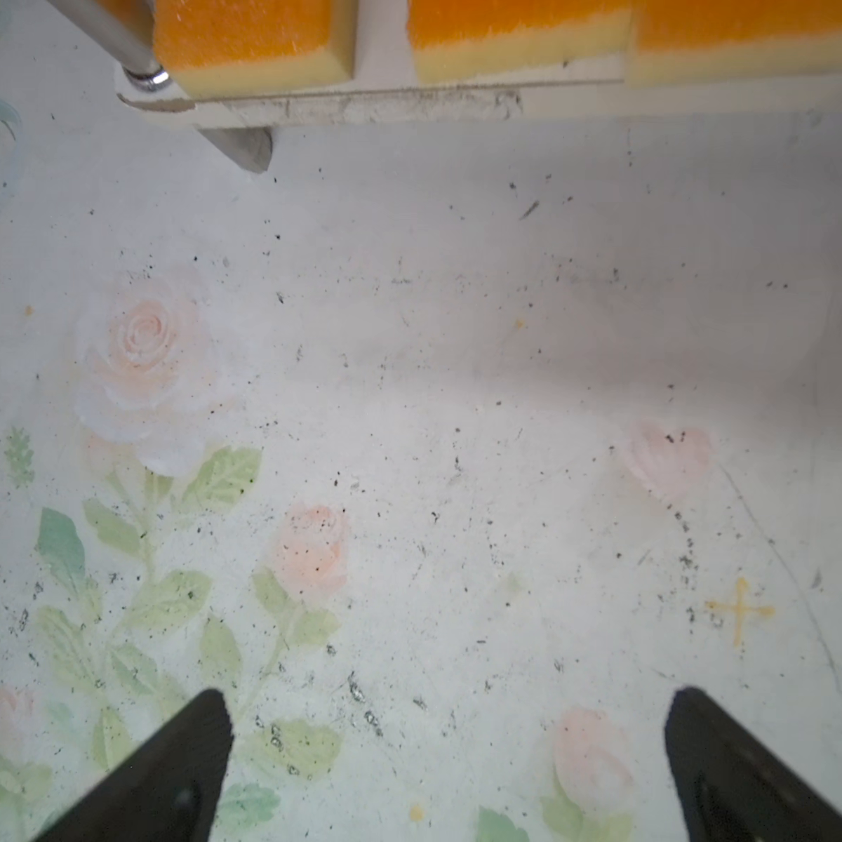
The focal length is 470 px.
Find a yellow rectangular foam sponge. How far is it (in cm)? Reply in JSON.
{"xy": [234, 48], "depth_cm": 16.2}
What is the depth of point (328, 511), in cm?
24.2
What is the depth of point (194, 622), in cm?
25.8
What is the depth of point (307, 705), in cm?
24.2
